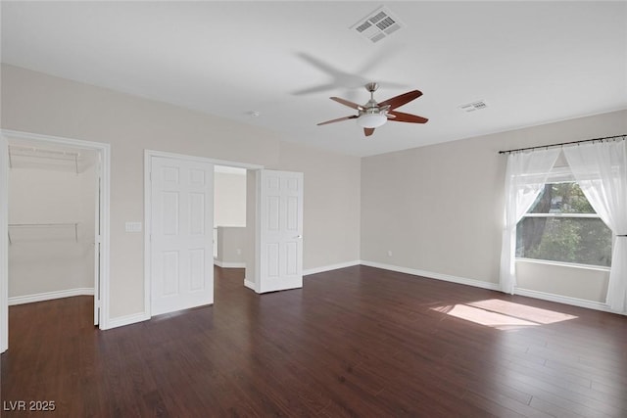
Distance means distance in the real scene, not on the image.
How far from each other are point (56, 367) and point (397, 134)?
5.58 m

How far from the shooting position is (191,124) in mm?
3871

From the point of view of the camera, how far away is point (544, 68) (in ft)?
8.91

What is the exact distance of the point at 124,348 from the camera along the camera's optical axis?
281cm

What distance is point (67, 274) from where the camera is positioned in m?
4.23

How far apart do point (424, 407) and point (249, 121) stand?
4.22 m

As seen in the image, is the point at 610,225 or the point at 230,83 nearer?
the point at 230,83

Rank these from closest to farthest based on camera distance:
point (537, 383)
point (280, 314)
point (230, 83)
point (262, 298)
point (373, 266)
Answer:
point (537, 383)
point (230, 83)
point (280, 314)
point (262, 298)
point (373, 266)

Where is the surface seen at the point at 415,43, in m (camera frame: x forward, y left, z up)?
(2.32, -0.90, 1.46)

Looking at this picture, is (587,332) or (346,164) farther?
(346,164)

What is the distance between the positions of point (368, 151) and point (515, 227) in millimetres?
3377

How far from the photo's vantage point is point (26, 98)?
277 cm

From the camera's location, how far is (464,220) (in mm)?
5328

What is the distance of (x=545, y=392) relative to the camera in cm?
215

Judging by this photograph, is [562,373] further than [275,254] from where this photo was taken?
No

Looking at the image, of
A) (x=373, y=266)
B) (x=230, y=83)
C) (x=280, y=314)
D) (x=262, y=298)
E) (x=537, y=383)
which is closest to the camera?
(x=537, y=383)

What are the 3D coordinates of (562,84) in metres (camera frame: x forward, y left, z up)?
(3.07, -2.90, 1.45)

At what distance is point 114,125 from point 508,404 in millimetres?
4868

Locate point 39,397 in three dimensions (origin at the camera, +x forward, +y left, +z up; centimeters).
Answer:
(204, 212, -146)

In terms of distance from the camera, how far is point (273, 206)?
16.0ft

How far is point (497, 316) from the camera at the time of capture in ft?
12.1

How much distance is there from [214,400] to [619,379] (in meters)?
3.48

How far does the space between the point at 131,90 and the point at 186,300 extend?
9.54 ft
